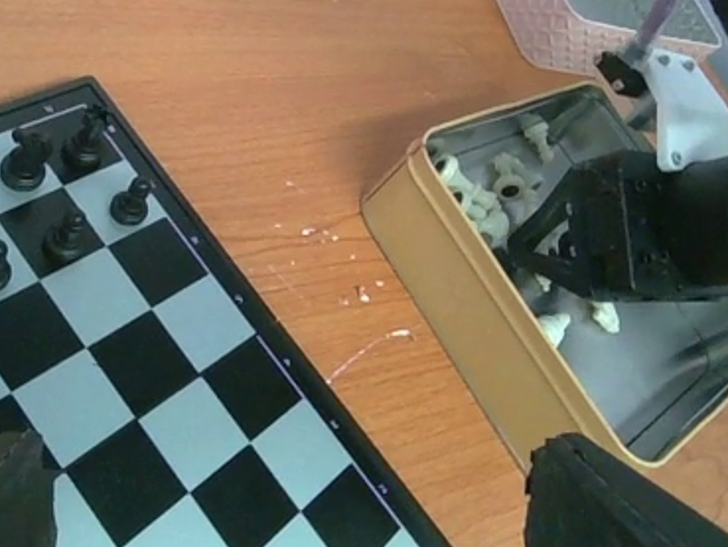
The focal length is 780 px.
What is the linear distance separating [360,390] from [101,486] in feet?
0.426

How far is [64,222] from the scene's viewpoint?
11.16 inches

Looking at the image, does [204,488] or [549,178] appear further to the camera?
[549,178]

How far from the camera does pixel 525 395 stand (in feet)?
1.200

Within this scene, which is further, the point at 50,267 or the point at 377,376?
the point at 377,376

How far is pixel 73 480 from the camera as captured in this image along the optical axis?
257mm

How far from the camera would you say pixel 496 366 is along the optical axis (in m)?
0.372

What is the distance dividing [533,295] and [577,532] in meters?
0.361

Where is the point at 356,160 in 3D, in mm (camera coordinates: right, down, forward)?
(-5, -62, 421)

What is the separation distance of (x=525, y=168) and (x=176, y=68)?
224mm

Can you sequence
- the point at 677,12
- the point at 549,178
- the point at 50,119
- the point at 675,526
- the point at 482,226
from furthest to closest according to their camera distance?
the point at 677,12 → the point at 549,178 → the point at 482,226 → the point at 50,119 → the point at 675,526

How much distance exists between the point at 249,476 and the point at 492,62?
1.158ft

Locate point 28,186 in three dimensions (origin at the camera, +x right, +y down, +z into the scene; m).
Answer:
(-0.133, -0.034, 0.292)

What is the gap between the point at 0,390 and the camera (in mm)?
257

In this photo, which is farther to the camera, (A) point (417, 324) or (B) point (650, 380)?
(B) point (650, 380)

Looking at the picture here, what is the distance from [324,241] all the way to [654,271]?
150 millimetres

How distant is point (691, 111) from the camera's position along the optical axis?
0.369m

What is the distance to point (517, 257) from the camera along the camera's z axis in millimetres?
434

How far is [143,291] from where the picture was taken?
302 millimetres

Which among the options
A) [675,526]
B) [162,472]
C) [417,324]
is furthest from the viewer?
[417,324]

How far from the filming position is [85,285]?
29.0cm

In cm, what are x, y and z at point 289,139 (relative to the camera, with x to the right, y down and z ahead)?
(-4.0, -7.1, 40.3)
